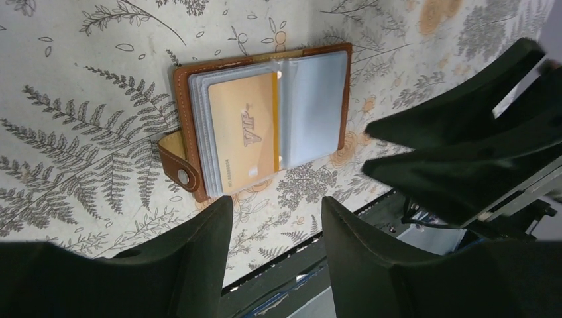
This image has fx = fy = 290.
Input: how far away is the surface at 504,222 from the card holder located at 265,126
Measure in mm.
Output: approx 401 mm
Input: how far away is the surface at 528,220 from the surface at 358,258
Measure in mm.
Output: approx 446 mm
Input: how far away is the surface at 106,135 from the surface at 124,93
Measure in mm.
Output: approx 27 mm
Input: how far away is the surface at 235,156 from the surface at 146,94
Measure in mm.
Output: approx 73 mm
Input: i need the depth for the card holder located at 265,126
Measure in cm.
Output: Looks like 21.7 cm.
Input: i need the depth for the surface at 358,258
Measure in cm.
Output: Around 7.9 cm.
